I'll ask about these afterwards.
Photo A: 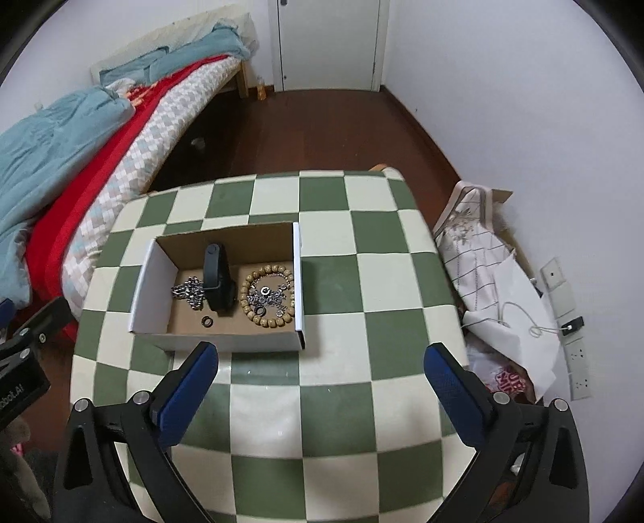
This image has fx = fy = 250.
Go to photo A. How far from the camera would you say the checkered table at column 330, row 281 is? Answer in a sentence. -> The checkered table at column 330, row 281 lies at roughly 30.0 centimetres from the camera.
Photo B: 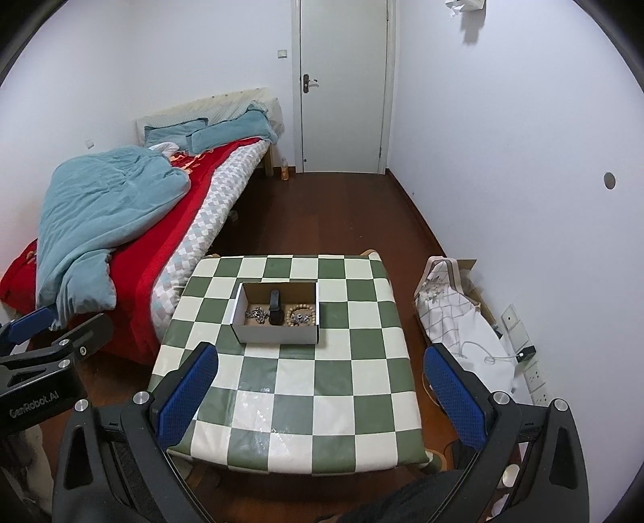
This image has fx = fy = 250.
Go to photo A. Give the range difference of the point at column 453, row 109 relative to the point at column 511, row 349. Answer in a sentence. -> The difference in camera distance, the point at column 453, row 109 minus the point at column 511, row 349, is 45.4 centimetres.
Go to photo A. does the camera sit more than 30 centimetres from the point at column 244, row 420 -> No.
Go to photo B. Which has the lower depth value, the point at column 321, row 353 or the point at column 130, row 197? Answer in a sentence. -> Of the point at column 321, row 353 and the point at column 130, row 197, the lower depth value goes to the point at column 321, row 353.
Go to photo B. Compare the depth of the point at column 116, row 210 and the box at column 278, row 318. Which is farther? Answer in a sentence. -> Measured from the camera, the farther of the point at column 116, row 210 and the box at column 278, row 318 is the point at column 116, row 210.
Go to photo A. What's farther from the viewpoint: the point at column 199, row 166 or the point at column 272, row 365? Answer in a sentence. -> From the camera's viewpoint, the farther of the point at column 199, row 166 and the point at column 272, row 365 is the point at column 199, row 166.
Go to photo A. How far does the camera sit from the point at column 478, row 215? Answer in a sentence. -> From where the picture was taken, the point at column 478, row 215 is about 65.4 centimetres away.
